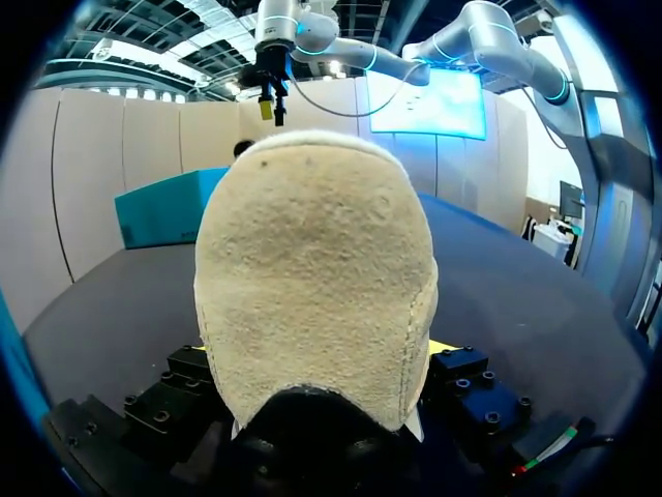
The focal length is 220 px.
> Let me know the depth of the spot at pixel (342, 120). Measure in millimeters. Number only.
2004
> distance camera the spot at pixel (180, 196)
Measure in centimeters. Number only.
34.3
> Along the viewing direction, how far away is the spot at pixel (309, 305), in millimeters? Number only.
49
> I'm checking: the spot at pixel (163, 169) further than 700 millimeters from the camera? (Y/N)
Y
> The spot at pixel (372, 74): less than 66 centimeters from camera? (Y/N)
N
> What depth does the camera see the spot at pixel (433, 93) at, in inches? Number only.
52.8
